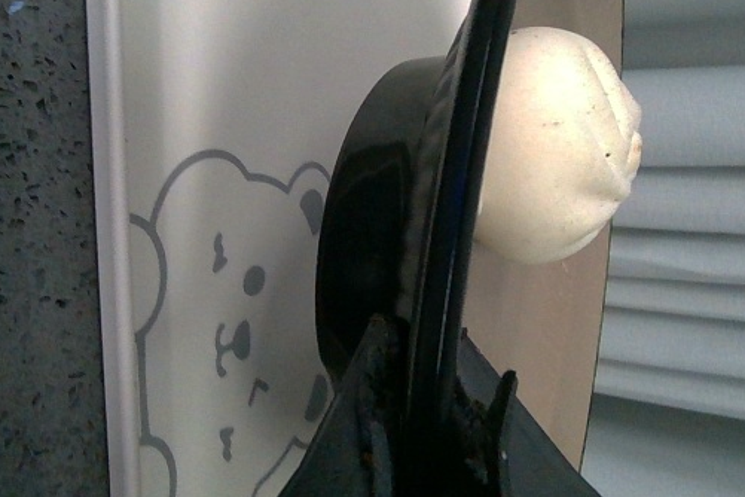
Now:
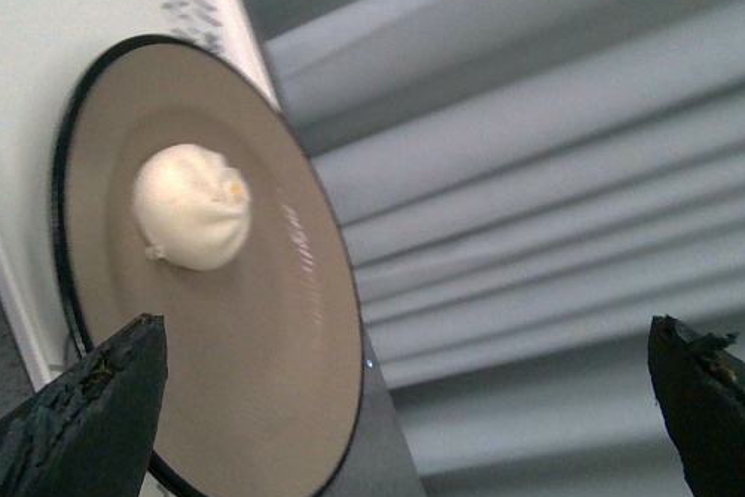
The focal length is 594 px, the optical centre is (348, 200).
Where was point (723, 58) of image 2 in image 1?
out of view
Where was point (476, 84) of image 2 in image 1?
[740, 49]
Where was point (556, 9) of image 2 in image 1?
out of view
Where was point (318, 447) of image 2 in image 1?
hidden
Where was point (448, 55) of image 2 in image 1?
[721, 0]
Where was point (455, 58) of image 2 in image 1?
[729, 7]
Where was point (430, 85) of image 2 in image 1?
[673, 33]
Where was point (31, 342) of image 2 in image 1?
[116, 168]
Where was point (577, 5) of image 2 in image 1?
out of view
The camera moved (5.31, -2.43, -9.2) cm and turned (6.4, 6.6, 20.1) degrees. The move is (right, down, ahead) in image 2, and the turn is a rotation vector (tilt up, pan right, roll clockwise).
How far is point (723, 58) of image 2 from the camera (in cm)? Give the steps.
In image 1: out of view, so can't triangulate
Estimated depth ≈ 38.7 cm
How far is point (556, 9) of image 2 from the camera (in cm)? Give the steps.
In image 1: out of view, so can't triangulate
Estimated depth ≈ 43.8 cm
